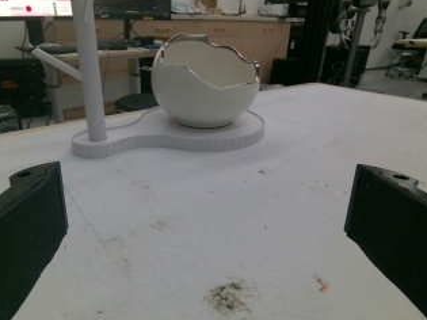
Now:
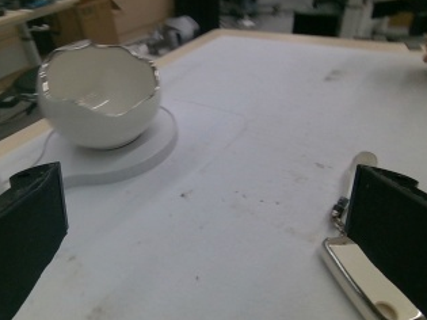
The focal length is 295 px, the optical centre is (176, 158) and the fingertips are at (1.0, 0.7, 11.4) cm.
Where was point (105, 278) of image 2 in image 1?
[173, 206]
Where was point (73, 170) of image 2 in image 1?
[164, 132]
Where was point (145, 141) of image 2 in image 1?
[232, 129]
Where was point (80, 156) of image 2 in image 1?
[172, 127]
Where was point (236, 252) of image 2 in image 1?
[311, 220]
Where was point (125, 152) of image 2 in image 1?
[211, 132]
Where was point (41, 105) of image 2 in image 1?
[153, 75]
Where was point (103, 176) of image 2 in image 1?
[188, 142]
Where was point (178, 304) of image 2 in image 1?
[241, 239]
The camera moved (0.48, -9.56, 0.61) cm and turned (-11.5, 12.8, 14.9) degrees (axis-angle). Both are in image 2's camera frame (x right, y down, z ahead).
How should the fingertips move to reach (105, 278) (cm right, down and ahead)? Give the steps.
Match in image 1: (173, 206)
Lens distortion: small
Without the rotation = (173, 206) rotated by (11.5, -12.8, -14.9) degrees = (112, 155)
Parallax in y = 155 − 278 = -123 px
Pixels from centre = 155 − 158 = -3 px
Depth = (focal length × move down − pixels from centre × move ahead) ÷ parallax = (295 × (-9.56) − (-3) × 0.61) ÷ (-123) = (-2820.2 − (-1.83)) ÷ (-123) = -2818.37 ÷ (-123) = 22.9 cm
Right of the camera = (x − centre x) × depth ÷ focal length = (105 − 176) × 22.9 ÷ 295 = -5.5 cm
Down from the camera = (y − centre y) × depth ÷ focal length = (278 − 158) × 22.9 ÷ 295 = 9.3 cm
From the fingertips = (right, down, depth) − fingertips = (-5.5, 9.3, 22.9) − (1.0, 0.7, 11.4) = (-6.5, 8.6, 11.5) cm
Would closing now pinch that exact spot? no
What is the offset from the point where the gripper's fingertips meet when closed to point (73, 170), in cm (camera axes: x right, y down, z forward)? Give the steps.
Match in image 1: (164, 132)
Lens distortion: small
Without the rotation = (164, 132) rotated by (11.5, -12.8, -14.9) degrees = (80, 82)
Parallax in y = 82 − 170 = -88 px
Pixels from centre = 82 − 158 = -76 px
Depth = (focal length × move down − pixels from centre × move ahead) ÷ parallax = (295 × (-9.56) − (-76) × 0.61) ÷ (-88) = (-2820.2 − (-46.36)) ÷ (-88) = -2773.84 ÷ (-88) = 31.5 cm
Right of the camera = (x − centre x) × depth ÷ focal length = (73 − 176) × 31.5 ÷ 295 = -11.0 cm
Down from the camera = (y − centre y) × depth ÷ focal length = (170 − 158) × 31.5 ÷ 295 = 1.3 cm
From the fingertips = (right, down, depth) − fingertips = (-11.0, 1.3, 31.5) − (1.0, 0.7, 11.4) = (-12.0, 0.6, 20.1) cm
Would closing now pinch that exact spot? no
